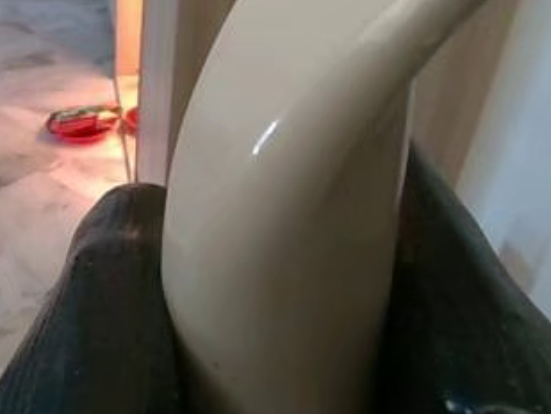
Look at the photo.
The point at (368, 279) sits 0.062 metres from the camera.
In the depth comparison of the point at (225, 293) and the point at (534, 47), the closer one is the point at (225, 293).
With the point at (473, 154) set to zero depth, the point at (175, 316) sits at -1.008 metres.
